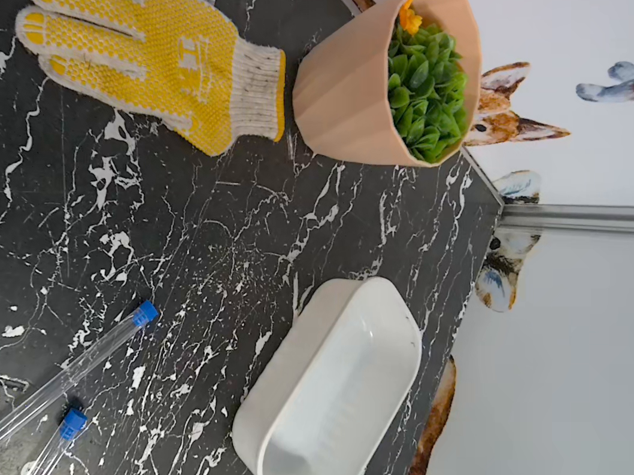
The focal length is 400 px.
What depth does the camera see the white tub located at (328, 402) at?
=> Approximately 514 mm.
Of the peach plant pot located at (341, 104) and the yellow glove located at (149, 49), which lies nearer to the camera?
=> The yellow glove is in front.
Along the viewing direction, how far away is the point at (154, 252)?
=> Roughly 331 mm.
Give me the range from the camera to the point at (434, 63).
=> 365 mm.
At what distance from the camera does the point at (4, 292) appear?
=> Close to 247 mm.
